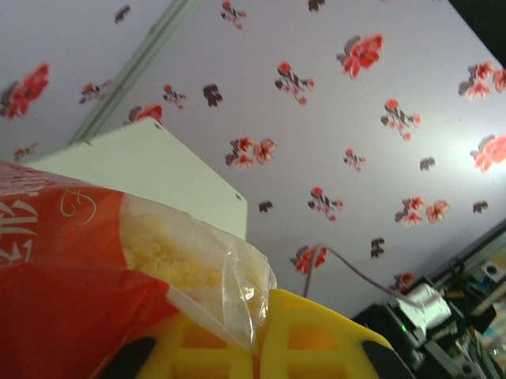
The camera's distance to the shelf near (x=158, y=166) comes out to 0.358 metres.
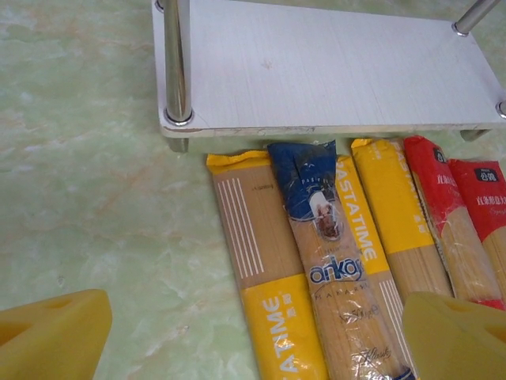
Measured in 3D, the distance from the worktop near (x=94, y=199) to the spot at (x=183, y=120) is 0.128 metres.
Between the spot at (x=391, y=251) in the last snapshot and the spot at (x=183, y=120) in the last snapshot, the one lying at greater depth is the spot at (x=391, y=251) in the last snapshot.
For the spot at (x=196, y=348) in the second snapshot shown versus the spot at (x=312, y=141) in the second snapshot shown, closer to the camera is the spot at (x=196, y=348) in the second snapshot shown.
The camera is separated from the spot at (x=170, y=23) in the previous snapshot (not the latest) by 0.724 metres.
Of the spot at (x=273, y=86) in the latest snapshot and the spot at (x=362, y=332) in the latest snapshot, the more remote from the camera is the spot at (x=273, y=86) in the latest snapshot.
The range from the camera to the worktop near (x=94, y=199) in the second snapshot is 0.333 metres.
